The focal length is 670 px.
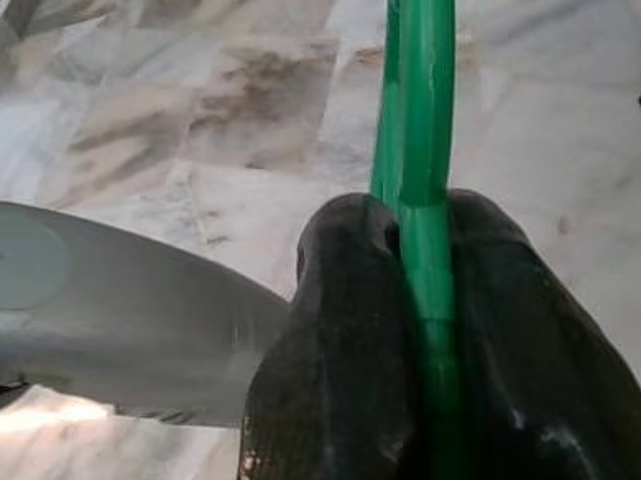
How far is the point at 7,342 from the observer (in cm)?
25.8

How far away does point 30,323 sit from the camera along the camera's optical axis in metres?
0.261

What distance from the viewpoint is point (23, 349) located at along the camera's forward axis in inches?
10.33

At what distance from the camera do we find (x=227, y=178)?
129.2 cm

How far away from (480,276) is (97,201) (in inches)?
53.34

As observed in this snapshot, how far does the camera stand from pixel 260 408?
2.50 inches

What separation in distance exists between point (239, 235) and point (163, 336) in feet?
2.862

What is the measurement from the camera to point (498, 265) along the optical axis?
6.9 cm

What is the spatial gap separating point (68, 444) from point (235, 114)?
2.360 feet

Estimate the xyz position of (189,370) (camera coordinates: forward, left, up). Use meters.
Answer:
(0.307, 0.060, -0.061)

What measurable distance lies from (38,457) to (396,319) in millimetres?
1224

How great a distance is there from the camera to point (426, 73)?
0.074m

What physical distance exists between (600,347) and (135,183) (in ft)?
4.439

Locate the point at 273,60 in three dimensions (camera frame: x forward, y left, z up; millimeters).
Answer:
(1535, 104, 407)

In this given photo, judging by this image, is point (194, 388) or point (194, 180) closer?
point (194, 388)

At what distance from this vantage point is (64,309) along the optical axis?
268mm

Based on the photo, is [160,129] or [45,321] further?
[160,129]

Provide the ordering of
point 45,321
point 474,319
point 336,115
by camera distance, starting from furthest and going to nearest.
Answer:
point 336,115
point 45,321
point 474,319

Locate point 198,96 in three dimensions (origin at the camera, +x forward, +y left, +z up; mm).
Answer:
(1525, 274, 322)

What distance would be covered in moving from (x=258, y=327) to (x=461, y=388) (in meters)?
0.283

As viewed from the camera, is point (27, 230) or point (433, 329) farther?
point (27, 230)

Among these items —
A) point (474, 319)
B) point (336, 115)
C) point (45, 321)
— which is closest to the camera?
point (474, 319)

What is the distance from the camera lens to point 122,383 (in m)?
0.295
